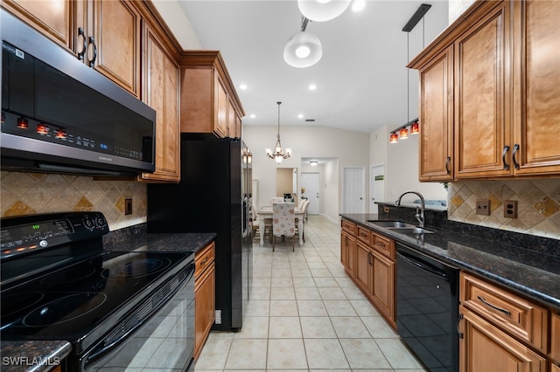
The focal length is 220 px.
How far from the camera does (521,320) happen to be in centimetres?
94

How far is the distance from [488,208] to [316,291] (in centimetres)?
196

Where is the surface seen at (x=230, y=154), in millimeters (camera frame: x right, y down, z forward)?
(-432, -279, 1915)

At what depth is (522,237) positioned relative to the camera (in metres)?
1.44

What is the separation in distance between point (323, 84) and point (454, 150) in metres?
3.30

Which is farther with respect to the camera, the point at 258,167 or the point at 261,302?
the point at 258,167

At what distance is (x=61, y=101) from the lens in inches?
32.6

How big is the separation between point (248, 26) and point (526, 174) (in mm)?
3177

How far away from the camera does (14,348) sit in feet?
1.81

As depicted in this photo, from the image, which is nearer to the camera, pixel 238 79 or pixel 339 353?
pixel 339 353

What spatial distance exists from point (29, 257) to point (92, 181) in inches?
23.4

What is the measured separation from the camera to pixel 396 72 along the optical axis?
3.92 metres

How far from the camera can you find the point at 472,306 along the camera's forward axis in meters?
1.17

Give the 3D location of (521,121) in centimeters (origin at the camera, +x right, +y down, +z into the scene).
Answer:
(133, -35, 120)

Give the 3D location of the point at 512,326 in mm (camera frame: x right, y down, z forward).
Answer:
(1029, 622, 970)

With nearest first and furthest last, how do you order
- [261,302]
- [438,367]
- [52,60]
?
[52,60] → [438,367] → [261,302]

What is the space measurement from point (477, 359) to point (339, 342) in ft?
3.24

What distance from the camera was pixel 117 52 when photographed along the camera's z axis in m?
1.19

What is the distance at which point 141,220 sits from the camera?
1.90 metres

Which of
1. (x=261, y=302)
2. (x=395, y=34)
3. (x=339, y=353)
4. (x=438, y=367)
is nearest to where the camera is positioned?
(x=438, y=367)

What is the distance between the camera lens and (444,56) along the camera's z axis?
5.70 ft

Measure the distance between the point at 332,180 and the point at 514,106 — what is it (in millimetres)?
7129

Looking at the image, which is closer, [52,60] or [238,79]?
[52,60]
